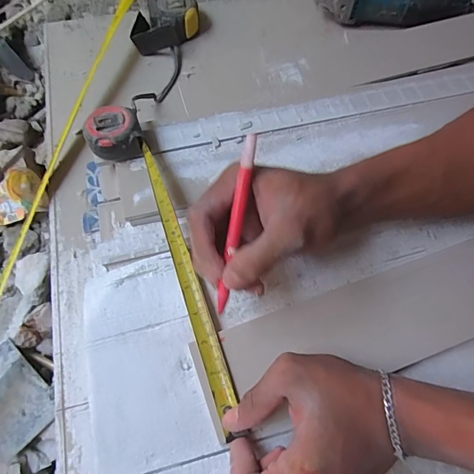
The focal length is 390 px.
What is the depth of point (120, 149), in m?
0.357
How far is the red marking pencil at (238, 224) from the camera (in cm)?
28.3
